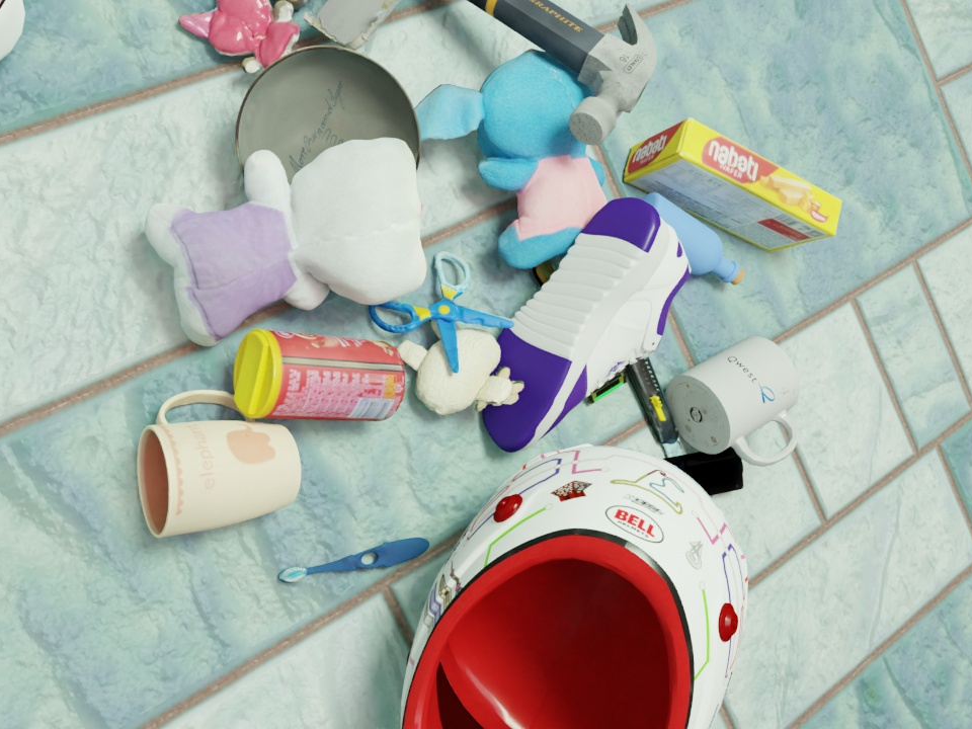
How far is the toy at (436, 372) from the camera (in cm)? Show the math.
Edge pixels: (422, 403), (523, 382)
True size ≈ 8.9 cm
Size in the image = √((523 − 422)² + (403 − 382)²) = 103 px
Focal length ≈ 930 px
Distance from the camera = focal length × true size ÷ size in the image = 930 × 8.9 ÷ 103 = 80.4 cm
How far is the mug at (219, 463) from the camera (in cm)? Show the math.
Edge pixels: (136, 463), (301, 463)
True size ≈ 12.5 cm
Size in the image = 301 − 136 = 165 px
Distance from the camera = focal length × true size ÷ size in the image = 930 × 12.5 ÷ 165 = 70.5 cm
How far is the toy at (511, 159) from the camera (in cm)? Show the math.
Edge pixels: (441, 84), (558, 256)
True size ≈ 18.5 cm
Size in the image = √((558 − 441)² + (256 − 84)²) = 208 px
Distance from the camera = focal length × true size ÷ size in the image = 930 × 18.5 ÷ 208 = 82.7 cm
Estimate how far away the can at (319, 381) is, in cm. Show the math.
Edge pixels: (232, 373), (405, 376)
True size ≈ 13.5 cm
Size in the image = √((405 − 232)² + (376 − 373)²) = 173 px
Distance from the camera = focal length × true size ÷ size in the image = 930 × 13.5 ÷ 173 = 72.6 cm
